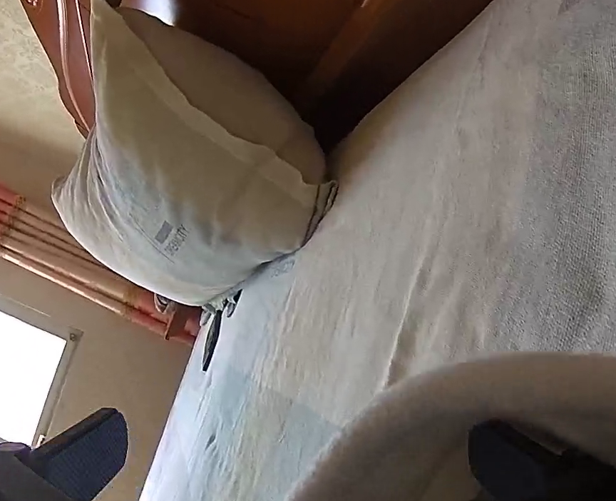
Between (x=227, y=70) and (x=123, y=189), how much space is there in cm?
21.0

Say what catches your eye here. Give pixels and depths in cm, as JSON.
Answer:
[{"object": "cream sleeve", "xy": [589, 410], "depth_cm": 7.3}]

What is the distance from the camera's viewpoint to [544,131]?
0.218 metres

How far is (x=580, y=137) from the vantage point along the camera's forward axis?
0.628ft

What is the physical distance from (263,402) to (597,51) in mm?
404

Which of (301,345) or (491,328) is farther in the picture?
(301,345)

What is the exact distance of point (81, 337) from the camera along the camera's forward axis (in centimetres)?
234.6

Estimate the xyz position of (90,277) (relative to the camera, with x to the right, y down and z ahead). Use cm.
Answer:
(-96.9, 10.8, 223.3)

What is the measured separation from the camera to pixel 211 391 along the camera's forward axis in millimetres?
820

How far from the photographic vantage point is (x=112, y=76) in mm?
531

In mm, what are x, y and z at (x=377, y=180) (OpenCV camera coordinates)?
(57, -58, 435)

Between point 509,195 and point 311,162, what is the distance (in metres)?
0.371

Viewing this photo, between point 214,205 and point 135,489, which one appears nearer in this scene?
point 214,205

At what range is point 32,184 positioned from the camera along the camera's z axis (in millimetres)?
2293

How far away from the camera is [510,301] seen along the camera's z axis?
0.198 m

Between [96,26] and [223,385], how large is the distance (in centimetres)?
49.0

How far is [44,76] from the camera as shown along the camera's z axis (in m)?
1.409

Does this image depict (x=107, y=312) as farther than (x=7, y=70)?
Yes
